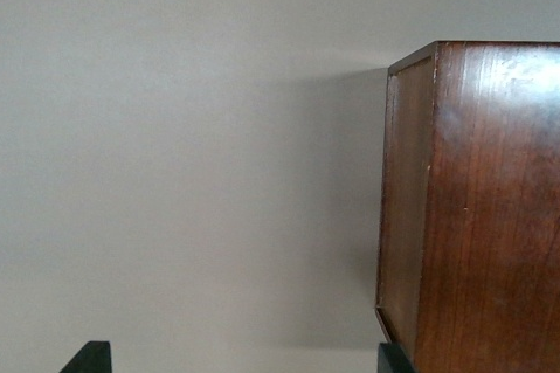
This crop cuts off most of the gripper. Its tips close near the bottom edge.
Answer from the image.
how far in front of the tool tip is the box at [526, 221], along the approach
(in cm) 25.9 cm in the pointing direction.
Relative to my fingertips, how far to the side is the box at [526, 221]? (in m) 0.247 m right, more or less.
